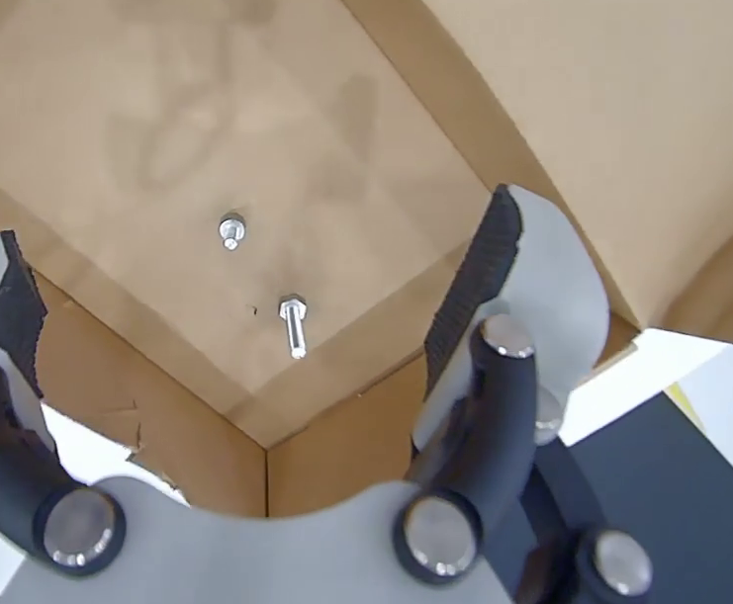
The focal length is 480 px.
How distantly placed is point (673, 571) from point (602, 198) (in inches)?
31.28

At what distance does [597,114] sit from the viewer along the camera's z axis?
6.67 inches

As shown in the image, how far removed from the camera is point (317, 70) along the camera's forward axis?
0.196m

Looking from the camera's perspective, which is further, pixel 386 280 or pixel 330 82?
pixel 386 280

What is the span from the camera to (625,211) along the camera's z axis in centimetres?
19.2

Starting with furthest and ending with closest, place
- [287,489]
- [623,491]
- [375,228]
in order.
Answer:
[623,491] → [287,489] → [375,228]

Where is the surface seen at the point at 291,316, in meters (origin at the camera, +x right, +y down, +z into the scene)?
(-0.042, 0.008, 0.260)

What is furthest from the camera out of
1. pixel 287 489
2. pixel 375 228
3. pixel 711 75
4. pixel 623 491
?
pixel 623 491

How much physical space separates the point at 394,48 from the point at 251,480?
0.249 meters

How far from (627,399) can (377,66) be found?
0.277m

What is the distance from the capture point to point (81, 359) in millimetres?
223

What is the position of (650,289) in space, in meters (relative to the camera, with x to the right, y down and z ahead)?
(0.113, -0.006, 0.214)

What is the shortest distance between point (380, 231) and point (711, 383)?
1596 millimetres

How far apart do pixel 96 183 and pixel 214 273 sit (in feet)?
0.246

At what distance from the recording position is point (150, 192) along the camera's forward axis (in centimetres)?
21.2

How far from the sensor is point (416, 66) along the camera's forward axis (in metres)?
0.183

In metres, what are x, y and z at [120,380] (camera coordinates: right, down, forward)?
(-0.129, 0.043, 0.240)

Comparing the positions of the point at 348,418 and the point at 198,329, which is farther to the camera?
the point at 348,418

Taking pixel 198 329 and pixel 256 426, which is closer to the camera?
pixel 198 329

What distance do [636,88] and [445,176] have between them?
8.9cm

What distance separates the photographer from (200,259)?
238 millimetres

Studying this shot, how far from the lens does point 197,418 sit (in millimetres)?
280

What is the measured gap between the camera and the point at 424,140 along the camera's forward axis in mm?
226
